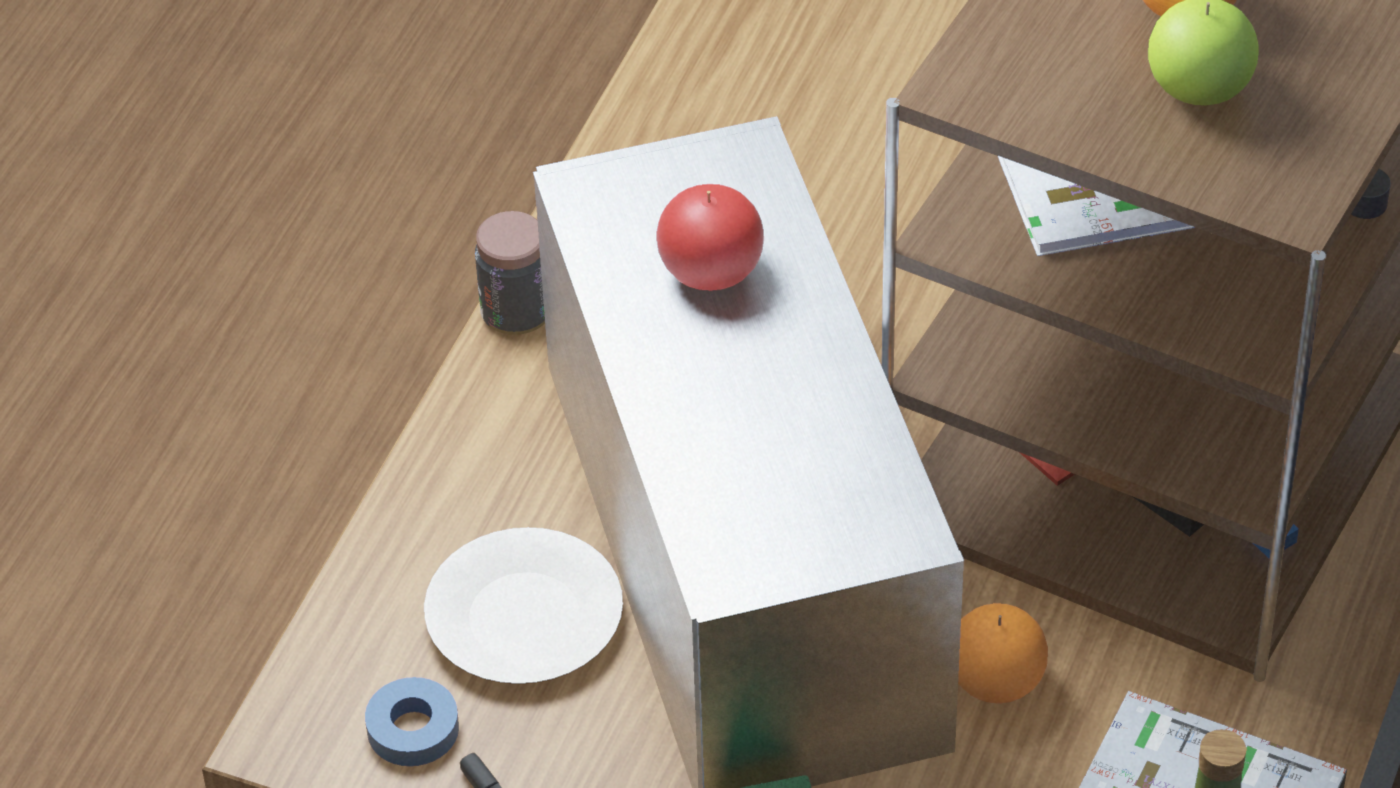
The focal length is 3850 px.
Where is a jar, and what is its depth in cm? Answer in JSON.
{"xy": [510, 273], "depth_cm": 312.1}
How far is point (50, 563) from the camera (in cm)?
381.9
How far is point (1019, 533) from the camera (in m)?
3.007
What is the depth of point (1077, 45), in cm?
272.4
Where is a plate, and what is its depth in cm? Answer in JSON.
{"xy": [523, 605], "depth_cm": 298.4}
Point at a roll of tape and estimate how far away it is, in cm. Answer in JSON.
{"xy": [418, 740], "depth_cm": 288.1}
